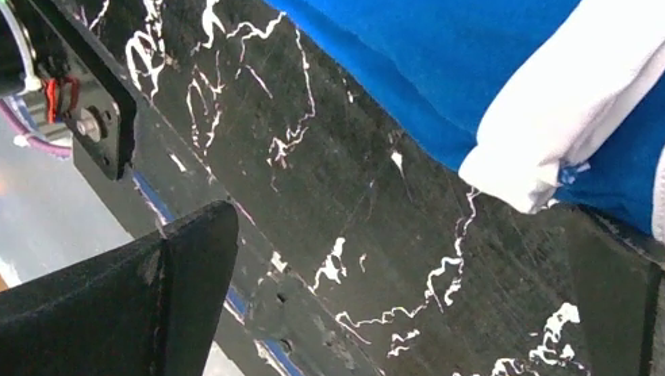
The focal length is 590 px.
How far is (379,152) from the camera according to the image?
19.3cm

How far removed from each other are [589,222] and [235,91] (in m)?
0.158

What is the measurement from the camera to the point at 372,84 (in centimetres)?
16.9

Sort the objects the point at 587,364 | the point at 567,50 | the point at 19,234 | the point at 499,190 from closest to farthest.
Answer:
the point at 567,50 < the point at 499,190 < the point at 587,364 < the point at 19,234

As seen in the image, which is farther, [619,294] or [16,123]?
[16,123]

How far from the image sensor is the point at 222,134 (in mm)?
263

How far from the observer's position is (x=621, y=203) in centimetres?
12.4

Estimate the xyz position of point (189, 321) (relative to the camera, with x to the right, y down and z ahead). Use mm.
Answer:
(-28, 27, 128)

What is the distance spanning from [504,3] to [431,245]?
89 millimetres

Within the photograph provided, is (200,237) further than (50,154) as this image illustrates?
No

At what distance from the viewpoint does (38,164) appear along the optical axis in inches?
19.21

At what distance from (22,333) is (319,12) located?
0.121 metres

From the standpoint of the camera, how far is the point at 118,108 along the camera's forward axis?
31.9 cm

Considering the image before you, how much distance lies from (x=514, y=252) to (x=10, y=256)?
695 millimetres

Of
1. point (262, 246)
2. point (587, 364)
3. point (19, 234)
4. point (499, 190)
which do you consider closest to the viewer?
point (499, 190)

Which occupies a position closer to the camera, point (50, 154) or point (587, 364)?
point (587, 364)

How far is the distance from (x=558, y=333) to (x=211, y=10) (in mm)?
169

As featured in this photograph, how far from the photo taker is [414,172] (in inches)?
7.29

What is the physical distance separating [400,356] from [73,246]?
0.366m

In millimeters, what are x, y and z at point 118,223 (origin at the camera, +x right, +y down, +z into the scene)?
(-137, 22, 412)

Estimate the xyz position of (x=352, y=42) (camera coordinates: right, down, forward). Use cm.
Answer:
(0.6, -4.2, 16.8)

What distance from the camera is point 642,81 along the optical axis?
3.97 inches

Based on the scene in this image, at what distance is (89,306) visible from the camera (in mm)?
93
